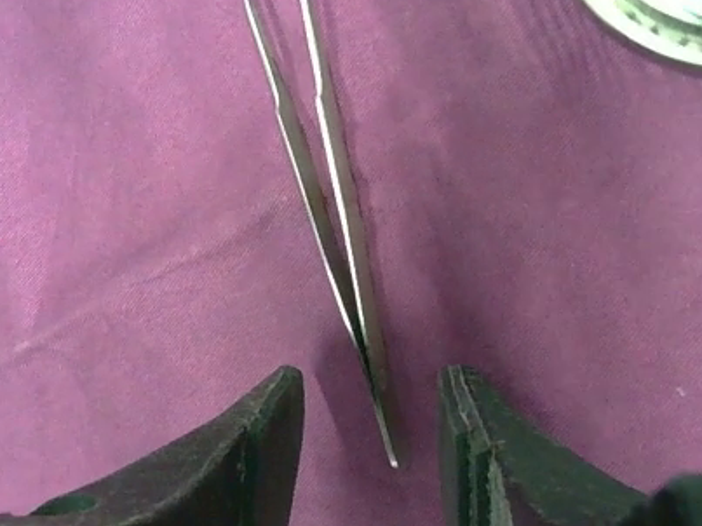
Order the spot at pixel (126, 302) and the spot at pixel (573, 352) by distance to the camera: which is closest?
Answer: the spot at pixel (573, 352)
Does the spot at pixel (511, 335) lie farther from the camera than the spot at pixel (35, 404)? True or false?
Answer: false
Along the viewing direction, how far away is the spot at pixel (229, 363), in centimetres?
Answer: about 16.8 centimeters
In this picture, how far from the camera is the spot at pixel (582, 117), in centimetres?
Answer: about 13.2 centimeters
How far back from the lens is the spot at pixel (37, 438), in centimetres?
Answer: about 19.2 centimeters
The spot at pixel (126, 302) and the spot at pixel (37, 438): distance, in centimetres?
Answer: about 5.1 centimeters
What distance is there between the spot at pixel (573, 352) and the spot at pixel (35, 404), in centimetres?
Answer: about 14.3 centimeters
